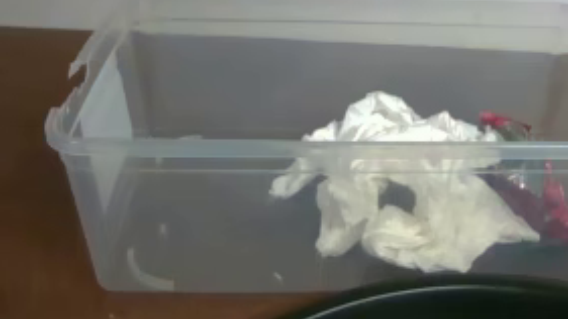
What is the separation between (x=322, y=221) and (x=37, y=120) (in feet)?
0.905

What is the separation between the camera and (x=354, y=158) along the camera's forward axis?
0.281 m

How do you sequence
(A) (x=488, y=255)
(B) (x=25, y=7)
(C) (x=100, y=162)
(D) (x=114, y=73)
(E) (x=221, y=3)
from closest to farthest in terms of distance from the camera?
(C) (x=100, y=162) < (A) (x=488, y=255) < (D) (x=114, y=73) < (E) (x=221, y=3) < (B) (x=25, y=7)

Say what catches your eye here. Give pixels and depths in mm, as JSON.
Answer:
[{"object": "tub", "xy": [174, 180], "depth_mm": 291}]

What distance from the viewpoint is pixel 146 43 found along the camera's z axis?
443 mm

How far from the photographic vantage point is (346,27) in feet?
1.464

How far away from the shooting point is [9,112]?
1.651 feet

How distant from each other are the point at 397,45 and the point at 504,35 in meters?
0.076

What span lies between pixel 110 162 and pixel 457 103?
10.87 inches

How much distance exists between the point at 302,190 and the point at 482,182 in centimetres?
8.1

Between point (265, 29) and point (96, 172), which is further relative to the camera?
point (265, 29)

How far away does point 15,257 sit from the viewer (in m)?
0.369

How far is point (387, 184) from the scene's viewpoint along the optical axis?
0.291 meters

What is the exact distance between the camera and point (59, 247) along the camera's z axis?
37.7 centimetres

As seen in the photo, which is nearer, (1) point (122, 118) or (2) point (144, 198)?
(2) point (144, 198)

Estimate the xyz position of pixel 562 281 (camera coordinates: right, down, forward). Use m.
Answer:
(0.137, 0.060, 0.316)

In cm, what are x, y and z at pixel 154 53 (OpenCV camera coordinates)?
(-8.7, -7.2, 45.0)

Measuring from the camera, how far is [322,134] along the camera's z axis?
1.297 ft
